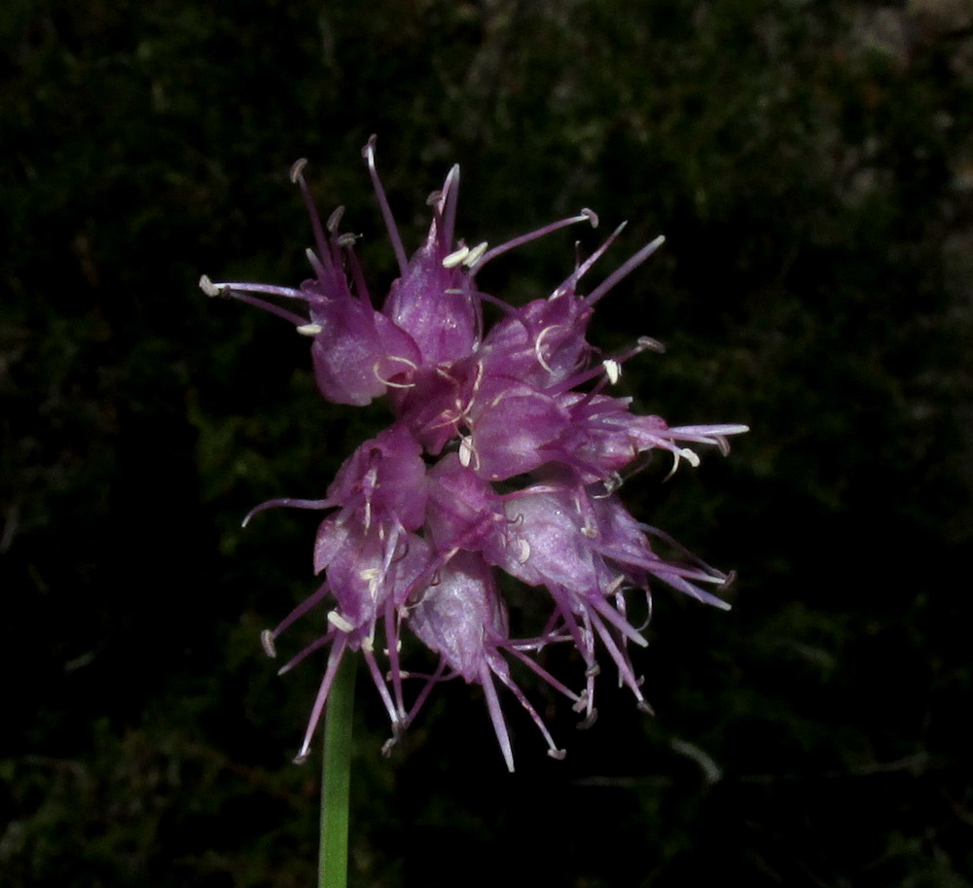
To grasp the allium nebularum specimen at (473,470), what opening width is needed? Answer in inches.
Just about 1.0 in.

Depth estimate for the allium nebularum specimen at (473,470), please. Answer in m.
0.061 m.

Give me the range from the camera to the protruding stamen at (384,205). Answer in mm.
Looks like 62 mm.

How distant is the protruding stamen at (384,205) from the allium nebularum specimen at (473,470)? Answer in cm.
Approximately 1.1 cm.

